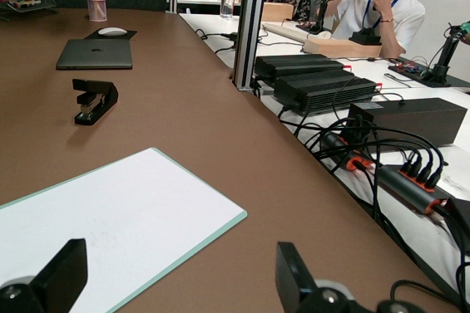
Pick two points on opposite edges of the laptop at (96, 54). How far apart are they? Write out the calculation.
Actual span ≈ 21.1 cm
Opposite edges: (61, 54), (131, 54)
Span in pixels = 131 − 61 = 70 px
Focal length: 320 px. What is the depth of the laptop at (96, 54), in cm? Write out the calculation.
Distance = focal length × actual span ÷ span in pixels = 320 × 21.1 ÷ 70 = 96.5 cm
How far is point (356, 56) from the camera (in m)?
1.301
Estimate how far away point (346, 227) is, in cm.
43.3
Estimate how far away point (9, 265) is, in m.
0.342
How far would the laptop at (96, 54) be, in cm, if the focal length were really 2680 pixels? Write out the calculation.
Distance = focal length × actual span ÷ span in pixels = 2680 × 21.1 ÷ 70 = 807.8 cm
